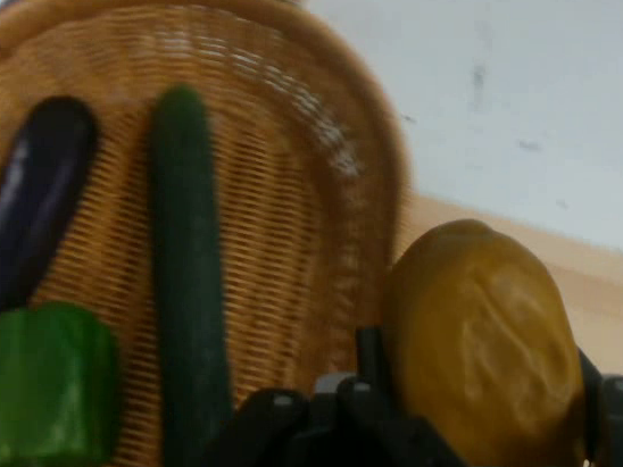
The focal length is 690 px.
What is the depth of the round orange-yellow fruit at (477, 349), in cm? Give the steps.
True span ~ 4.0 cm
Edge pixels: (392, 363), (572, 335)
Span in pixels = sqrt((572 - 392)**2 + (363 - 335)**2) = 182 px
Depth = focal length * true span / span in pixels = 690 * 4.0 / 182 = 15.2 cm
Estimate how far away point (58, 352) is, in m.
0.324
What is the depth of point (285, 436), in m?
0.124
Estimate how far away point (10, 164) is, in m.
0.384
